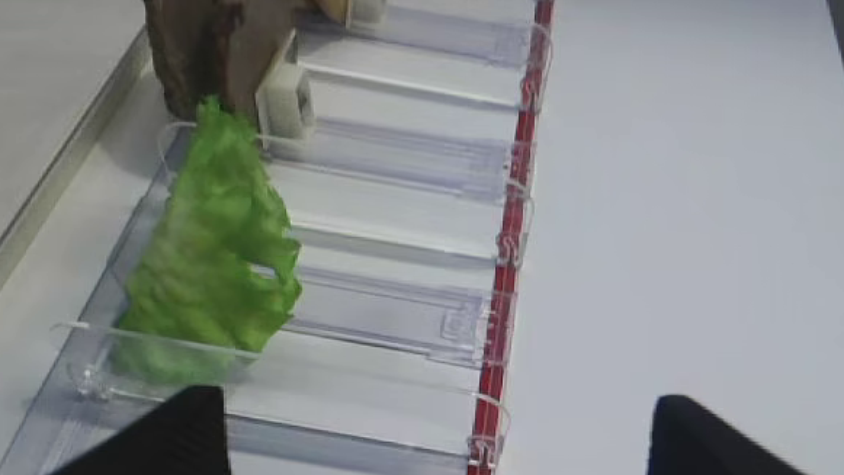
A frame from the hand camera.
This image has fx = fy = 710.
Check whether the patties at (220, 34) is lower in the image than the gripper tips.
No
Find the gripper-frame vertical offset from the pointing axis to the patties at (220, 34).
Up 5.3 cm
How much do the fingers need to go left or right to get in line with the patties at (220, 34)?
Left 9.8 cm
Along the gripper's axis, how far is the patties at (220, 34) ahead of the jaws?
22.5 cm
